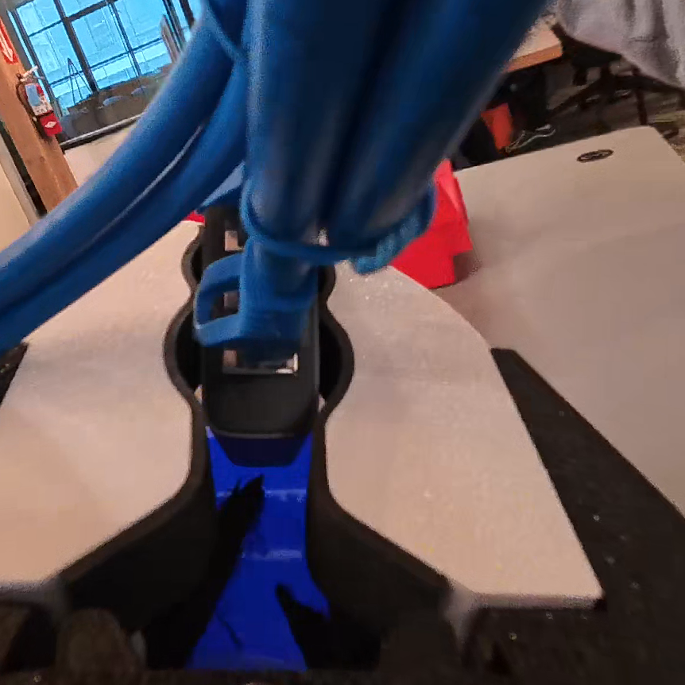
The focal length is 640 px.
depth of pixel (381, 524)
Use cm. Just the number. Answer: 7.3
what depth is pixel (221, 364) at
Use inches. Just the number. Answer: 3.9
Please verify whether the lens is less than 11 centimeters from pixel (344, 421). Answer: yes
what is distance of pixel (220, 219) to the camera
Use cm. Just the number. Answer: 10.1
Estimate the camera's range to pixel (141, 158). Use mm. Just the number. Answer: 71
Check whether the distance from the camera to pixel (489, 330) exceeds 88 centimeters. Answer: no
